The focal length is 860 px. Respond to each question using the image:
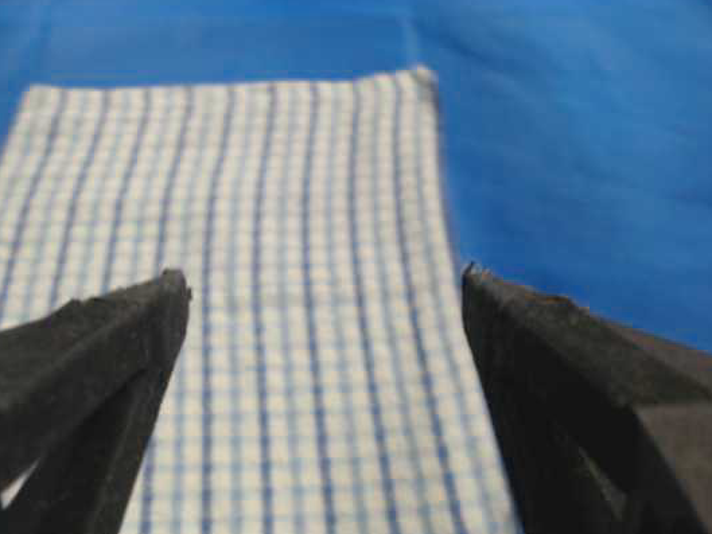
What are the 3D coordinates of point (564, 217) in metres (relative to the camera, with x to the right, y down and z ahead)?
(0.120, -0.029, 0.501)

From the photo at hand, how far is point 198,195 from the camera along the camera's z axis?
1.659 ft

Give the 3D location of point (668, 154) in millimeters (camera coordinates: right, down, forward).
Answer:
(194, -70, 540)

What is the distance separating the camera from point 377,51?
0.607 meters

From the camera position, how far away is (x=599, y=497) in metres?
0.128

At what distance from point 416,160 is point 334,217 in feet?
0.231

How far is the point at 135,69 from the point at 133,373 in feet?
1.599

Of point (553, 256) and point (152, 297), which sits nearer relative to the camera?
point (152, 297)

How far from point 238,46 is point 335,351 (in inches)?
10.84

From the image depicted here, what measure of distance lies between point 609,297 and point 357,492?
177 millimetres

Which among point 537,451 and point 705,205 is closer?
point 537,451

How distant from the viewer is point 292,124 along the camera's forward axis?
551 millimetres

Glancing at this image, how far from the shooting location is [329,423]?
15.89 inches

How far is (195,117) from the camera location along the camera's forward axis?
0.553 m

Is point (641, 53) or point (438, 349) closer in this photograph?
point (438, 349)

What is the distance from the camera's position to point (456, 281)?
465 millimetres

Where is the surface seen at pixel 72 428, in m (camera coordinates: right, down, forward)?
(-0.037, 0.021, 0.109)

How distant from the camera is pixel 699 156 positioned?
538 millimetres

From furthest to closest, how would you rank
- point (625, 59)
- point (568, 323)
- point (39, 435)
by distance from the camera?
1. point (625, 59)
2. point (568, 323)
3. point (39, 435)

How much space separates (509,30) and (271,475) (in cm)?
39.0

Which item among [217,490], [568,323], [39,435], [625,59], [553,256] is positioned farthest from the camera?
[625,59]

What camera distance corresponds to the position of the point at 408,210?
501 millimetres

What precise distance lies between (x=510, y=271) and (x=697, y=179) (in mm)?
144
